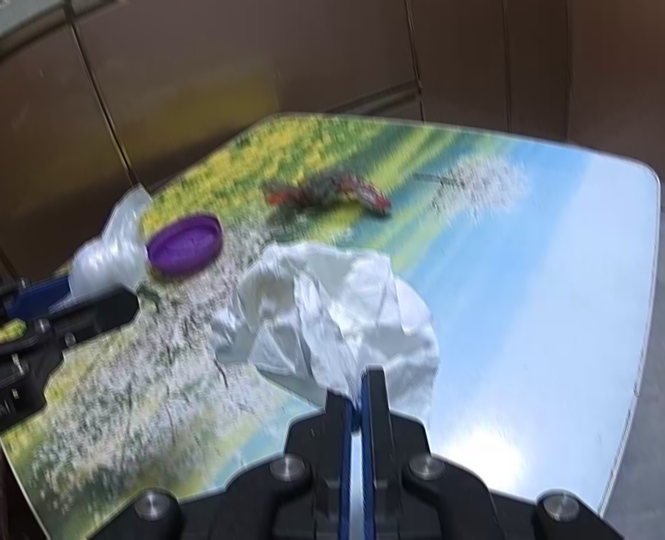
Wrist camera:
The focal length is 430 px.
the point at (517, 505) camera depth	7.0 centimetres
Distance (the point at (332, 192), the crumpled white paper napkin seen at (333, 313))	29.4 centimetres
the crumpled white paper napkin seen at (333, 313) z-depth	13.9 centimetres
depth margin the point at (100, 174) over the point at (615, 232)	27.4 centimetres
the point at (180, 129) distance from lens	62.6 centimetres
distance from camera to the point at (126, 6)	47.9 centimetres
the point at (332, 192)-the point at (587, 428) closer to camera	the point at (587, 428)
